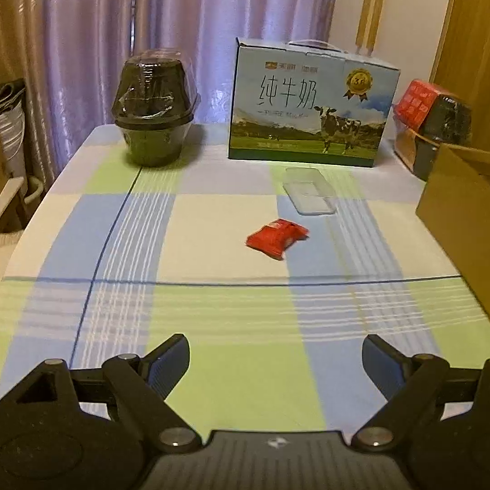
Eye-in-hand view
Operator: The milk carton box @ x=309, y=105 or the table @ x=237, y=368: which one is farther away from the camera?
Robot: Looks like the milk carton box.
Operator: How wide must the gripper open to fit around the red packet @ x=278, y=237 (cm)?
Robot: Somewhere near 3.8cm.
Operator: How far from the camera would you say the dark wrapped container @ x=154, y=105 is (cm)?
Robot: Estimated at 42.4cm.
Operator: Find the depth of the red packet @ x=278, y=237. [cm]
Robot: Around 39.0cm.
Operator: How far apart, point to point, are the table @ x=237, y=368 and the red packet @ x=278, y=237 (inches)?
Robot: They're about 6.5in apart.
